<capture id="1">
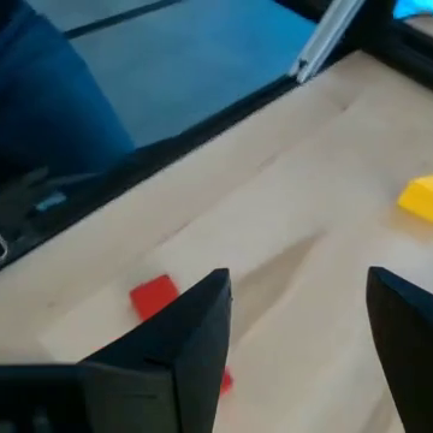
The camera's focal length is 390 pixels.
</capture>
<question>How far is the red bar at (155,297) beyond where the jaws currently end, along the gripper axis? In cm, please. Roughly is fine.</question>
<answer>11 centimeters</answer>
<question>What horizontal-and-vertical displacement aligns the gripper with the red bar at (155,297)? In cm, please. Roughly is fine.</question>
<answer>left 8 centimeters, then down 7 centimeters</answer>
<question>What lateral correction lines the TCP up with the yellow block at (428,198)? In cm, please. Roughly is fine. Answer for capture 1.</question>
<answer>right 11 centimeters</answer>
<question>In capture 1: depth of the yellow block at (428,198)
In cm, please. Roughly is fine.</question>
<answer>30 centimeters</answer>
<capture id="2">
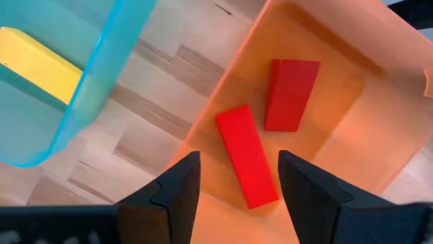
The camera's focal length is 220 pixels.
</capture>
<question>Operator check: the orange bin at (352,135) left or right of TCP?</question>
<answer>right</answer>
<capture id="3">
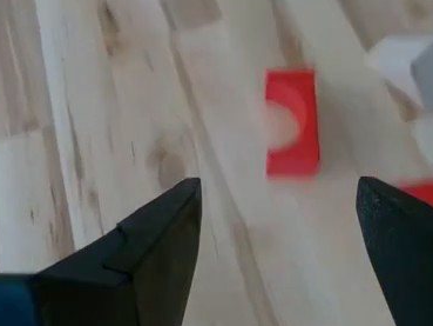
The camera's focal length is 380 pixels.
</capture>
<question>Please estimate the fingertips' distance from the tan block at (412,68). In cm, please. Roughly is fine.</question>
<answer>16 centimeters</answer>
